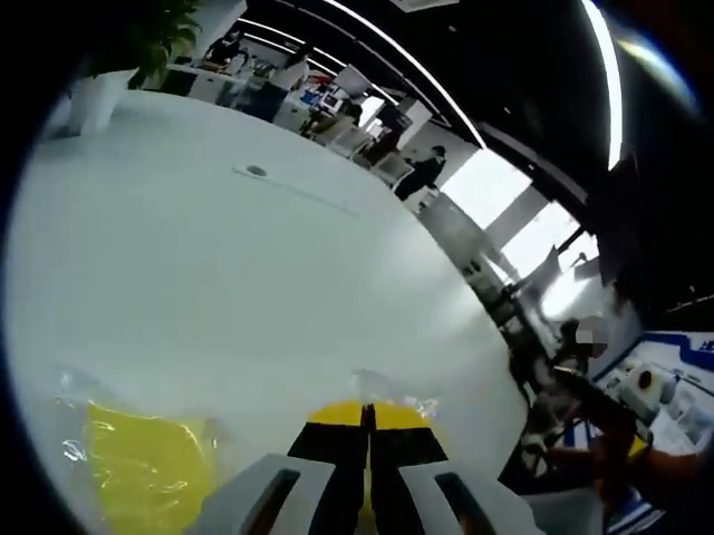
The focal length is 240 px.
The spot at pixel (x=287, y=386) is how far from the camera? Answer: Looking through the camera, the spot at pixel (x=287, y=386) is about 6.5 inches away.
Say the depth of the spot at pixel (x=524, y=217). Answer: The camera's distance to the spot at pixel (x=524, y=217) comes out to 151.4 inches.
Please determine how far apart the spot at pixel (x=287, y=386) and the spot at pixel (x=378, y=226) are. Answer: From the spot at pixel (x=287, y=386) to the spot at pixel (x=378, y=226) it is 18.0 inches.
